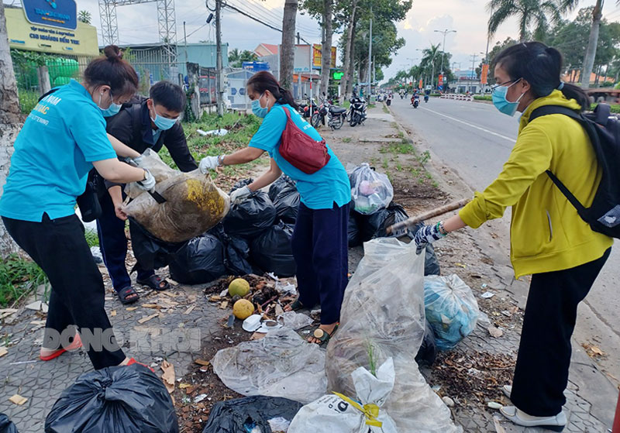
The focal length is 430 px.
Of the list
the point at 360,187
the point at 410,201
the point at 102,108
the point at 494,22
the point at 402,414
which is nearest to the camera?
the point at 402,414

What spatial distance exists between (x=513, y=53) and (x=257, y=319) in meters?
2.29

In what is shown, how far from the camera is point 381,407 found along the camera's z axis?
5.68 feet

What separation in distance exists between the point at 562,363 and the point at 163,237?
8.06ft

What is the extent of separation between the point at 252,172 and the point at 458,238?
455cm

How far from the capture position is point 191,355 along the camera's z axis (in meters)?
2.74

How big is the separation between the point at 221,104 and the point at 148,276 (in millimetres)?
14583

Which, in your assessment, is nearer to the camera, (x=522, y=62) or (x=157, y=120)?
(x=522, y=62)

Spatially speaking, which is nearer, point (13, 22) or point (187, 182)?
point (187, 182)

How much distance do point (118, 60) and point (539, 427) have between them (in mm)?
2932

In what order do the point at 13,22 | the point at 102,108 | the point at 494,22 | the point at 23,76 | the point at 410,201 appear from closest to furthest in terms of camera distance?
the point at 102,108, the point at 410,201, the point at 23,76, the point at 13,22, the point at 494,22

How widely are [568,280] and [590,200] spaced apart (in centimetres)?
38

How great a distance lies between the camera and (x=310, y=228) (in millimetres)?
3045

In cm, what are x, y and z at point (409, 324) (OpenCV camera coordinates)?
(49, 53, 210)

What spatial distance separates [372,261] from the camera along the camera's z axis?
229cm

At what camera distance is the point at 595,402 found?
2381 millimetres

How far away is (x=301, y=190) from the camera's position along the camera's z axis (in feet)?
9.31

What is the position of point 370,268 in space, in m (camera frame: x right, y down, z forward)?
(0.32, 0.28, 2.29)

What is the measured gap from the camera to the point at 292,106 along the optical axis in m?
2.90

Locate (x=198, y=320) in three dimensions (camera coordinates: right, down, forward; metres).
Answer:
(-0.82, 0.77, 3.15)

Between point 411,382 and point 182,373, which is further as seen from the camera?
point 182,373

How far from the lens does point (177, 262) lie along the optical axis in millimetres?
3609

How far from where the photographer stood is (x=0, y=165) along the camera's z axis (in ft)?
12.4
